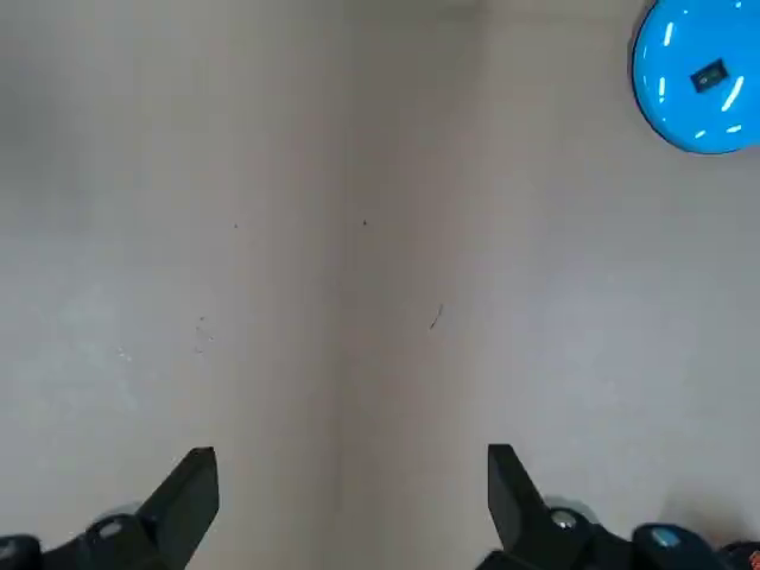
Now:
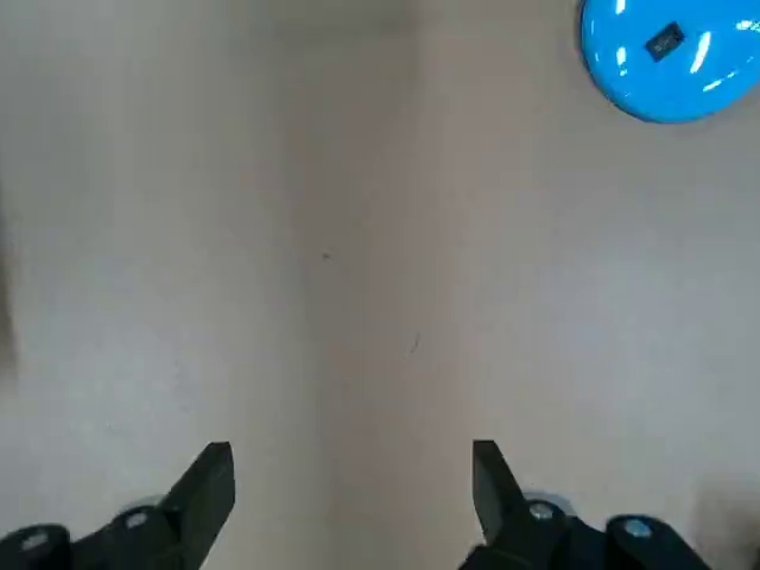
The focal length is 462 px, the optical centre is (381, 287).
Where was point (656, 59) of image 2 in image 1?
[698, 91]
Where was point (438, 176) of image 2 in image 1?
[483, 168]
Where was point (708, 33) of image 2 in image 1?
[741, 78]
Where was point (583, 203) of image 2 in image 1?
[610, 214]
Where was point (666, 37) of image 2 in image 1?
[712, 72]
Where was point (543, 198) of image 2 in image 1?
[575, 204]
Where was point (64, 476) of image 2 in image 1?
[65, 411]
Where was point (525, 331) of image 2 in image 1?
[540, 326]
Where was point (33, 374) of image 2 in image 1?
[50, 303]
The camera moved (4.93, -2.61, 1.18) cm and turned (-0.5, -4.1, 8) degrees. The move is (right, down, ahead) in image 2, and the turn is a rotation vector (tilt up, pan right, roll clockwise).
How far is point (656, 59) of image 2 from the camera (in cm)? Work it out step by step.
Same point in image 1: (698, 91)
Lens distortion: small
With the camera's turn undone = (698, 91) rotated by (0.5, 4.1, -8) degrees = (717, 29)
Shift in x = 717 - 656 = 61 px
Pixels from centre = 717 - 381 = 336 px
Depth = (focal length × move right - pixels from centre × move ahead) / shift = (462 × 4.93 - 336 × 1.18) / 61 = (2277.66 - 396.48) / 61 = 1881.18 / 61 = 30.8 cm
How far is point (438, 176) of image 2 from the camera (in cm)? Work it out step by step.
Same point in image 1: (483, 168)
Lens distortion: small
With the camera's turn undone = (483, 168) rotated by (0.5, 4.1, -8) degrees = (500, 146)
Shift in x = 500 - 438 = 62 px
Pixels from centre = 500 - 381 = 119 px
Depth = (focal length × move right - pixels from centre × move ahead) / shift = (462 × 4.93 - 119 × 1.18) / 62 = (2277.66 - 140.42) / 62 = 2137.24 / 62 = 34.5 cm
